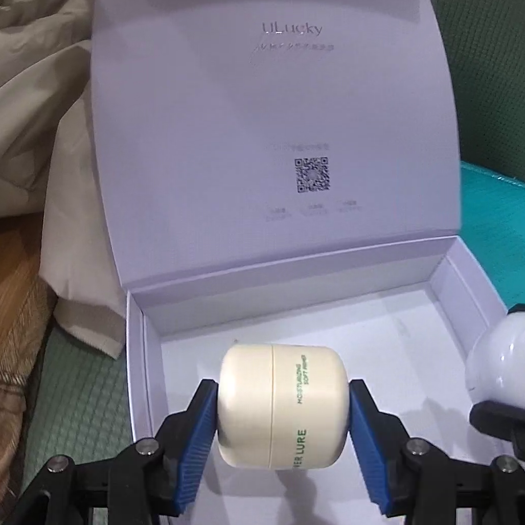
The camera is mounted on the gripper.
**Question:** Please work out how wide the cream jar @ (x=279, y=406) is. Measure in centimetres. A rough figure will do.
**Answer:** Approximately 4 centimetres.

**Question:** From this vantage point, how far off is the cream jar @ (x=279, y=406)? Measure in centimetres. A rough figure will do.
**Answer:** Its depth is about 10 centimetres.

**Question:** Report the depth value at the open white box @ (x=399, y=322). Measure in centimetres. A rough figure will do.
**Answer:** Roughly 21 centimetres from the viewpoint.

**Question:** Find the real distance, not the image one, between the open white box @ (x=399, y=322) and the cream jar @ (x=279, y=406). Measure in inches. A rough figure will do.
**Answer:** They're about 6 inches apart.

